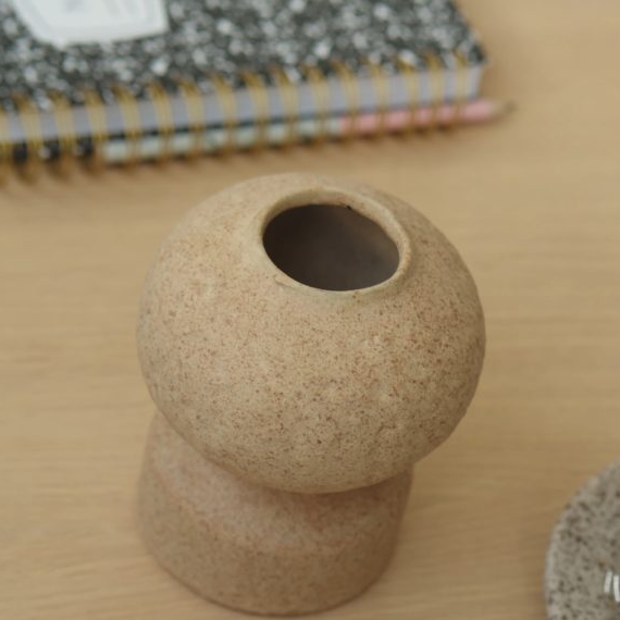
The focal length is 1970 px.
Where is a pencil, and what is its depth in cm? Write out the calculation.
Location: (314, 131)
Edge pixels: (102, 151), (508, 109)
Size in the image = sqrt((508 - 102)**2 + (151 - 109)**2) = 408 px
True size ~ 16.3 cm
Distance = focal length * true size / size in the image = 1970 * 16.3 / 408 = 78.7 cm
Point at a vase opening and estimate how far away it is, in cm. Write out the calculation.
Location: (331, 247)
Edge pixels: (262, 233), (398, 262)
Size in the image = sqrt((398 - 262)**2 + (262 - 233)**2) = 139 px
True size ~ 4.3 cm
Distance = focal length * true size / size in the image = 1970 * 4.3 / 139 = 60.9 cm
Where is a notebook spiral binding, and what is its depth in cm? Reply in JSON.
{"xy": [196, 116], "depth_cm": 76.2}
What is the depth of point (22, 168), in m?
0.757
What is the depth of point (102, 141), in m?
0.756
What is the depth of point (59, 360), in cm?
69.5
